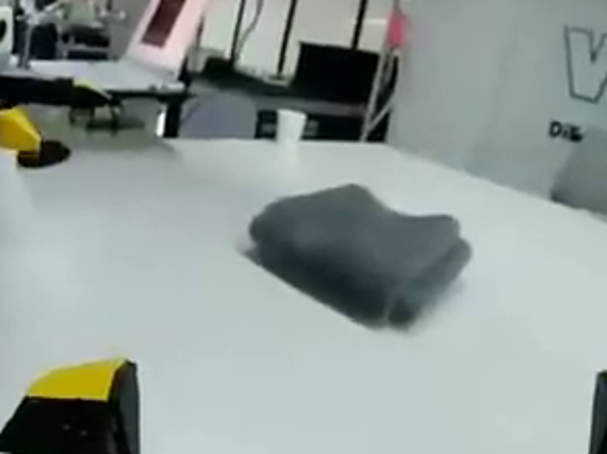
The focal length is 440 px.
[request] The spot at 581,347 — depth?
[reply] Looks like 36.2 cm.
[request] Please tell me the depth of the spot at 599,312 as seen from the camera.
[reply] Estimated at 43.8 cm.
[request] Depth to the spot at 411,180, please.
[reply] About 97.2 cm from the camera.
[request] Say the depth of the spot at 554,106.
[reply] Its depth is about 251.6 cm.
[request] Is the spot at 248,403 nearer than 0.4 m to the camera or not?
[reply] yes
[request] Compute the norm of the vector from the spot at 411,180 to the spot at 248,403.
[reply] They're about 79.4 cm apart.
